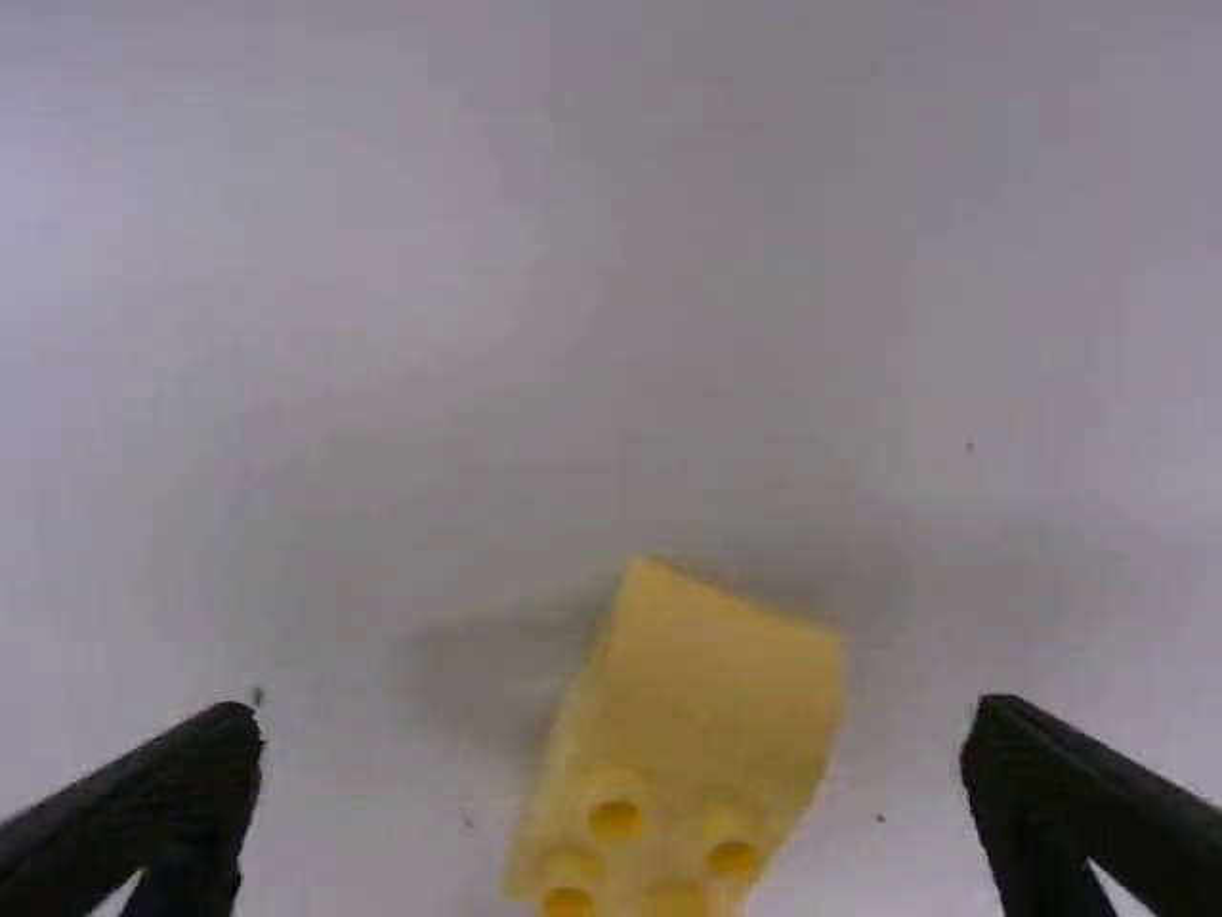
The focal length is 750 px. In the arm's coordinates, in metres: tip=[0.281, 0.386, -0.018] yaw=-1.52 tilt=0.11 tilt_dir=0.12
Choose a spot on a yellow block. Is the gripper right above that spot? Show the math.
Yellow block: at (715, 688)
Going straight down, the gripper lands at: (618, 742)
Offset right in the picture ≈ 0.011 m
Offset up in the picture ≈ 0.007 m
Picture right, in the arm's axes = (cos(yaw), sin(yaw)) = (cos(-1.52), sin(-1.52)) = (0.051, -0.999)
Picture up, in the arm's axes = (-sin(yaw), cos(yaw)) = (0.999, 0.051)
Move = offset right * picture right + offset up * picture up = 0.011 * (0.051, -0.999) + 0.007 * (0.999, 0.051) = (0.008, -0.011) m
Target = tip + move = (0.281, 0.386) + (0.008, -0.011) = (0.289, 0.375) m
Distance to move = sqrt(0.008^2 + (-0.011)^2) = 0.014 m
Lined up (within 0.02 m)? 0.014 < 0.02, so yes
